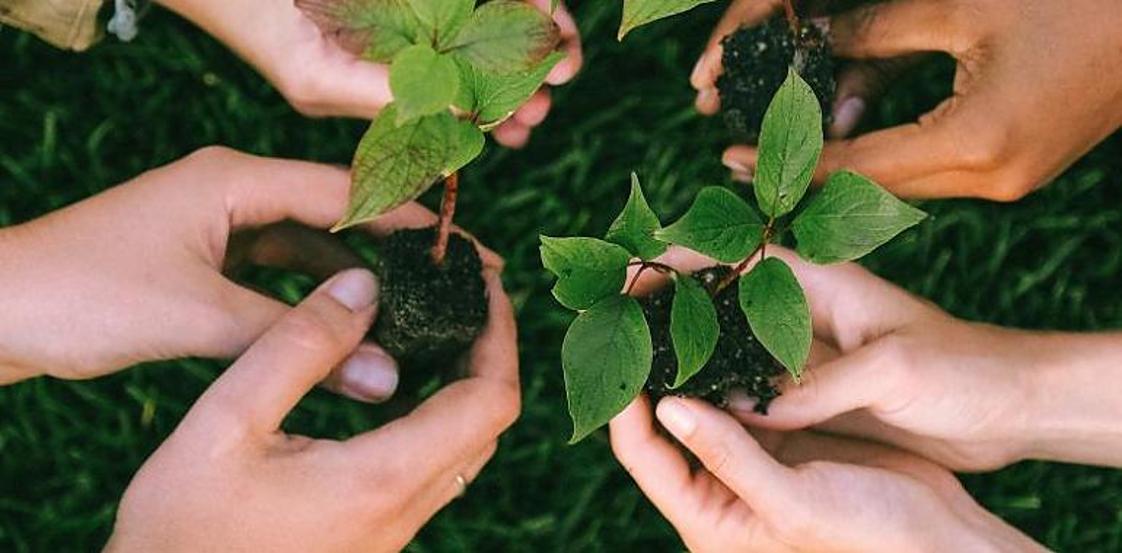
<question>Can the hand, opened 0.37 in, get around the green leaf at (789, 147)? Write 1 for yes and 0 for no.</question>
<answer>0</answer>
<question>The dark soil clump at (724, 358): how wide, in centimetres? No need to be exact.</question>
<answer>6 cm</answer>
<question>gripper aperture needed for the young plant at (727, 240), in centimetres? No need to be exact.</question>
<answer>12 cm</answer>
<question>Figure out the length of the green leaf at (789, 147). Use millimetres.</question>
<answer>48 mm</answer>
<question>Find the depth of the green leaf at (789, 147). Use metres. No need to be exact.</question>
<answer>0.56 m</answer>
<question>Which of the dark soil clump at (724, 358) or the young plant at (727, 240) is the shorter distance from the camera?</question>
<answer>The young plant</answer>
